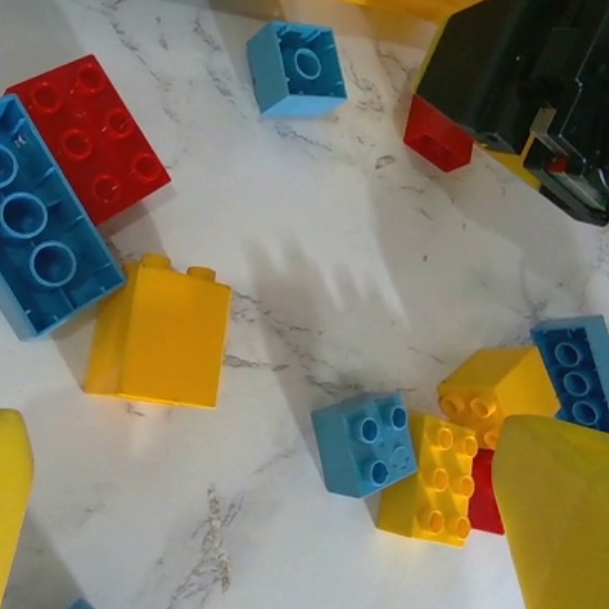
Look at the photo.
The distance separating the yellow brick at (159, 338) from the fingertips is 8 cm.
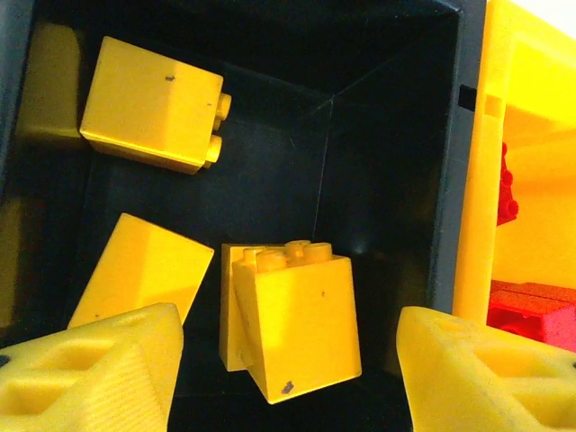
The distance separating the square yellow brick at (301, 315) from the fingertips is 1 cm.
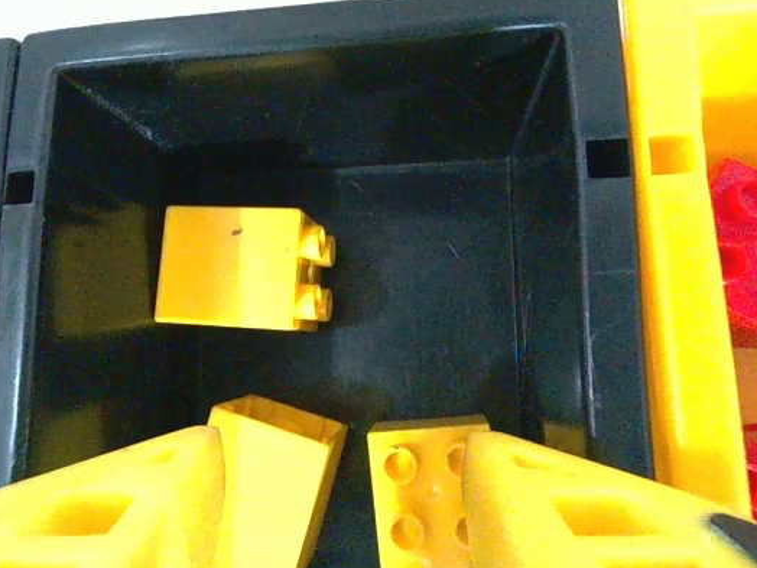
The distance separating the yellow bin at (666, 323) from the fingertips is 6 cm.
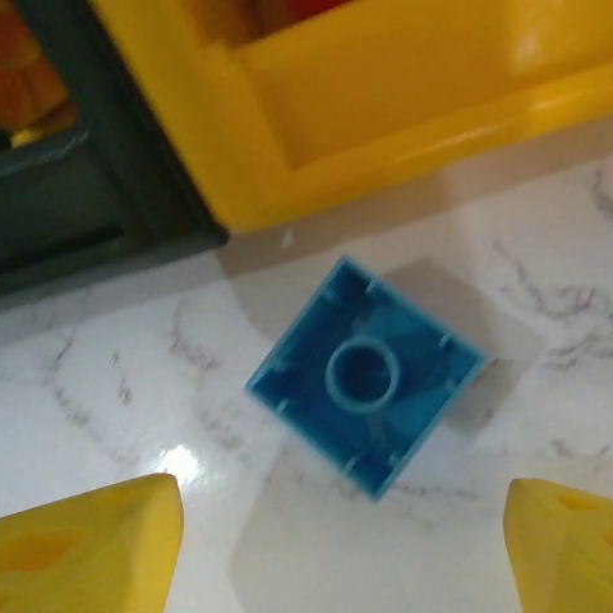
The distance separating the yellow-orange bin at (443, 88) from the fingertips is 7 cm.
